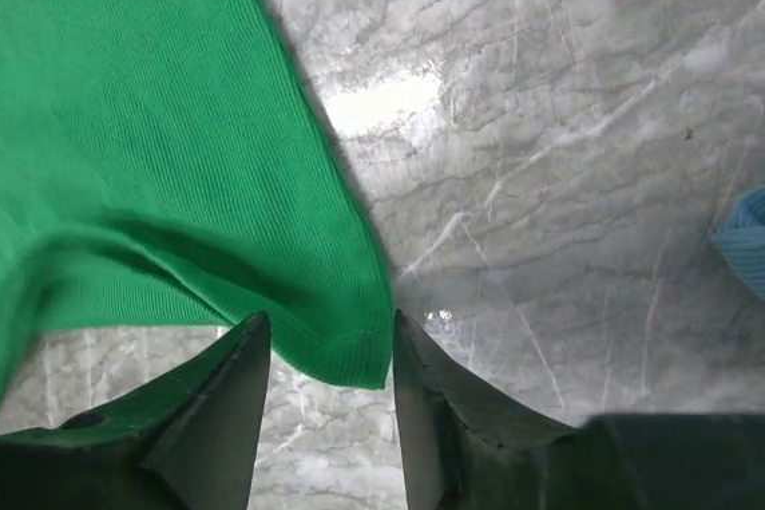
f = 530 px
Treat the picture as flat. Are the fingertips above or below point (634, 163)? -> Below
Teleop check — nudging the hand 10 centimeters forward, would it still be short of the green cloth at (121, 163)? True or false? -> False
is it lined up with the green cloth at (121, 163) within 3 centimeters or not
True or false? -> False
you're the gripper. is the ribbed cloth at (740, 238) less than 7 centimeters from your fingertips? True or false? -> False
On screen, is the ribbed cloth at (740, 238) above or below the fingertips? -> Above
